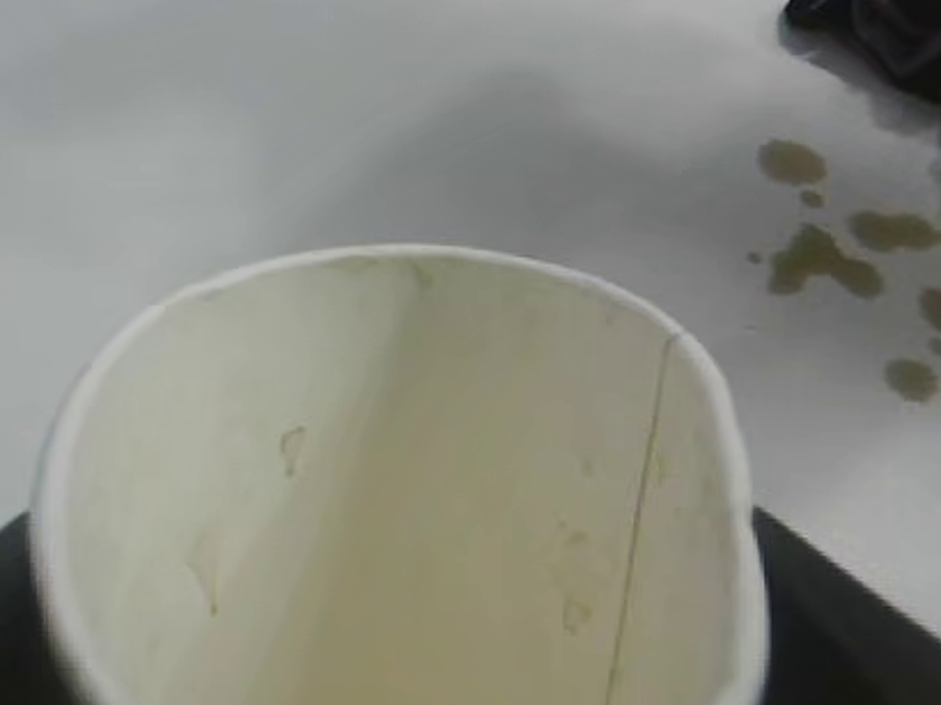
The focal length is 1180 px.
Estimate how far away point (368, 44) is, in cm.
33.4
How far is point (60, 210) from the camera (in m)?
0.294
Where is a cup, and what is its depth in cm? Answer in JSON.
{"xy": [398, 559], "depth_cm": 15.6}
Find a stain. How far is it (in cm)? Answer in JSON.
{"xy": [811, 256], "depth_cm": 28.6}
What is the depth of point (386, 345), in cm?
14.0
